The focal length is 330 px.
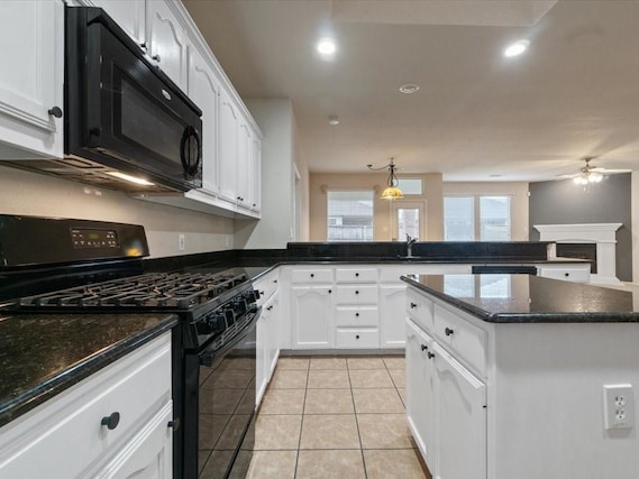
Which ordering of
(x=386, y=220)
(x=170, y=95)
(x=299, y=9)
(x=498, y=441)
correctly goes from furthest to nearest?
(x=386, y=220)
(x=299, y=9)
(x=170, y=95)
(x=498, y=441)

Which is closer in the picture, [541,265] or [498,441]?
[498,441]

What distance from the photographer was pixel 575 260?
311cm

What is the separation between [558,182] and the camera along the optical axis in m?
8.52

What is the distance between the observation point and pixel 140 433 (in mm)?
803

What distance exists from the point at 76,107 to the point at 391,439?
206cm

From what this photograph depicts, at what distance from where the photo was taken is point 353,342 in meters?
3.19

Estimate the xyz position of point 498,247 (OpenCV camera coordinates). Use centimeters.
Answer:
(198, 9, 363)

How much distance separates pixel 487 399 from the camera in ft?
3.16

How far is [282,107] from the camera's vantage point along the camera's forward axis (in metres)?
3.52

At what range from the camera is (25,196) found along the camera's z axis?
47.0 inches

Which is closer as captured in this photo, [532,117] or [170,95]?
[170,95]

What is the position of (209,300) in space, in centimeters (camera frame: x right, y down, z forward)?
(-38, 21, 118)

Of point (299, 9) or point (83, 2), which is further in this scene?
point (299, 9)

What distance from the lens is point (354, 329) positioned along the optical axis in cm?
319

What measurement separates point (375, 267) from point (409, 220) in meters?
5.24

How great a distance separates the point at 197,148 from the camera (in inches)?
66.9

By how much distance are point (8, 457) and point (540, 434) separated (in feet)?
3.92

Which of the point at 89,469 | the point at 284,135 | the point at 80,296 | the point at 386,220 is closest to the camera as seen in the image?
the point at 89,469

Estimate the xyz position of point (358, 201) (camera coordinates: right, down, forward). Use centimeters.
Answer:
(98, -94, 823)

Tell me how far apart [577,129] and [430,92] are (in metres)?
2.71

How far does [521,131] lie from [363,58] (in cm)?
317

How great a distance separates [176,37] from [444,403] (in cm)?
198
